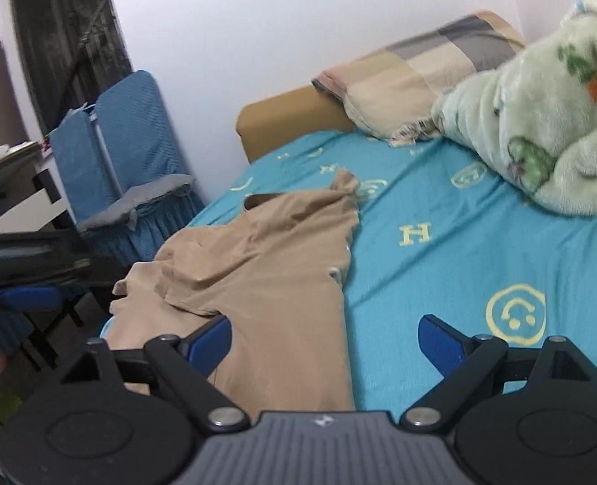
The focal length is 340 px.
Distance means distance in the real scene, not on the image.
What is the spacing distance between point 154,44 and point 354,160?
1.077 meters

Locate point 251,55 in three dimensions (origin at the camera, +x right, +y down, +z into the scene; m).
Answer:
(-0.189, -0.698, 1.118)

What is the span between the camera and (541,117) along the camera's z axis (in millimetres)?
311

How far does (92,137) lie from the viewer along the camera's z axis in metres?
1.367

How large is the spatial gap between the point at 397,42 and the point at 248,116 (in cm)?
57.2

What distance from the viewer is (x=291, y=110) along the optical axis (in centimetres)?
106.2

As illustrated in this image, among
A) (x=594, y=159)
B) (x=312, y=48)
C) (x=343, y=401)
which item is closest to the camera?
(x=343, y=401)

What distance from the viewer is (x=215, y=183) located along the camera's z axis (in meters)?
1.414

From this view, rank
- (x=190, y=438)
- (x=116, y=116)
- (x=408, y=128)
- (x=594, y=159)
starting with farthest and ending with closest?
(x=116, y=116)
(x=408, y=128)
(x=594, y=159)
(x=190, y=438)

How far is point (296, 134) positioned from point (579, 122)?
89.9 centimetres

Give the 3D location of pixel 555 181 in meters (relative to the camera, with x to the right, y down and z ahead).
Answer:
(0.307, -0.074, 0.313)

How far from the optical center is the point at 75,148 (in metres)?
1.383

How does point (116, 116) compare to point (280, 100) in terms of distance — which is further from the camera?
point (116, 116)

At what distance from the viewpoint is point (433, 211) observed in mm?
439

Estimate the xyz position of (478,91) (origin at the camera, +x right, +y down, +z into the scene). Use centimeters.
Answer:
(30.1, -26.0, 47.0)

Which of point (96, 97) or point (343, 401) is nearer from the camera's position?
point (343, 401)

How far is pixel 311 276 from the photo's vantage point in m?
0.336

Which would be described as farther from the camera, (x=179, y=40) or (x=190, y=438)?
(x=179, y=40)

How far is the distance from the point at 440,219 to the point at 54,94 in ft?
6.861

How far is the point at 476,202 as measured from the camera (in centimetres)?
43.1

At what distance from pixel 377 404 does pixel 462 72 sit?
0.913 metres

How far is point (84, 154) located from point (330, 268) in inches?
62.44

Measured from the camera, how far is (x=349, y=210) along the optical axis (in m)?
0.463
